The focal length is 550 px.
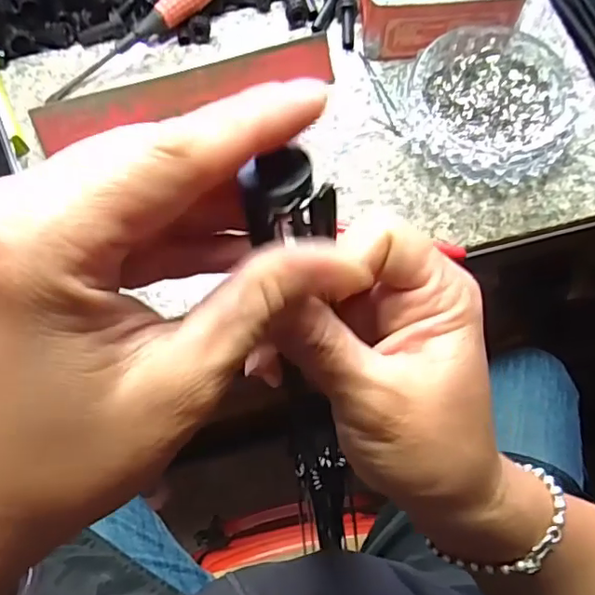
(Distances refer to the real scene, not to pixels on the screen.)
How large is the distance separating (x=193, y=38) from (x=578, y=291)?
2.952 feet

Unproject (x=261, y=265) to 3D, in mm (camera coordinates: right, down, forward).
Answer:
(-9, -7, 134)

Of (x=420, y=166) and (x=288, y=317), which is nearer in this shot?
(x=288, y=317)

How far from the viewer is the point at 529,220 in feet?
1.342

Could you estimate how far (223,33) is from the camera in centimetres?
48.2

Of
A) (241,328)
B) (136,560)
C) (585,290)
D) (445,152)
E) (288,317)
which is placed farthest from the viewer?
(585,290)

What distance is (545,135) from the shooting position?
0.411 metres

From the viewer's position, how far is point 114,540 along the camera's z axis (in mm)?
451

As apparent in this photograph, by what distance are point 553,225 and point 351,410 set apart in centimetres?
30.5

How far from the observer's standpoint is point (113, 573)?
0.433m

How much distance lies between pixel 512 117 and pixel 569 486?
31.8cm

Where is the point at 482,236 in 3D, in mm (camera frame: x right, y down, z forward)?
(132, -43, 404)

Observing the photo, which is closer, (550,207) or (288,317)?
(288,317)

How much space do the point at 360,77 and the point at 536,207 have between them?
0.563ft

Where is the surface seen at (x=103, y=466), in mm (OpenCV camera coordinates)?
(-43, 37, 116)

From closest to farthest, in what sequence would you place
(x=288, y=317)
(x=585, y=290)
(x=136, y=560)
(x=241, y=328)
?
(x=241, y=328), (x=288, y=317), (x=136, y=560), (x=585, y=290)

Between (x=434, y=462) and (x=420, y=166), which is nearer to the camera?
(x=434, y=462)

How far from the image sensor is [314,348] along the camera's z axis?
166 mm

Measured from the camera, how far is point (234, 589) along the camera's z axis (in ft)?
1.271

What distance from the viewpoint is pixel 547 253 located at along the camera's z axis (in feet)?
3.616

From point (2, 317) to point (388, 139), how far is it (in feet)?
1.235

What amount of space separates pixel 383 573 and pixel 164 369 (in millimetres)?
276

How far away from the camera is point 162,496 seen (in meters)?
0.894
